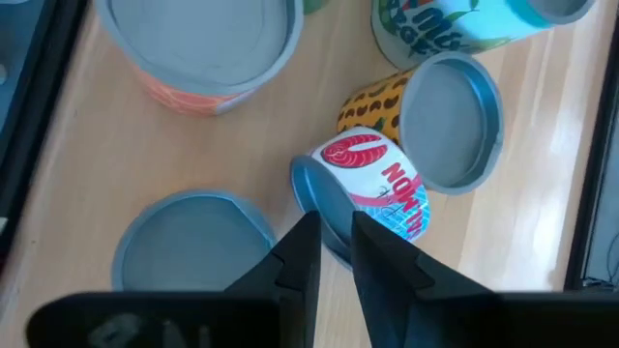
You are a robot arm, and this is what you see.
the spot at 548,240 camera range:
50.2 cm.
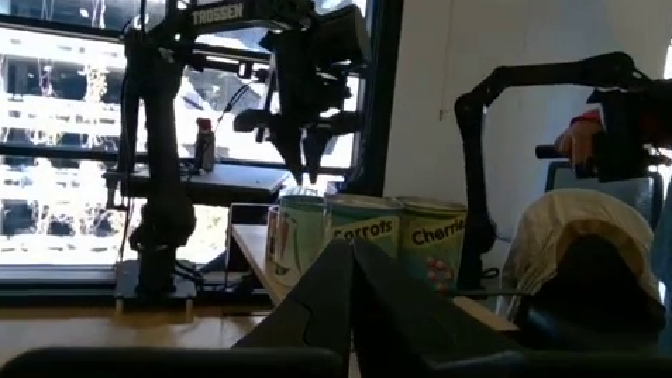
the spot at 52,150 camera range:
255.9 cm.
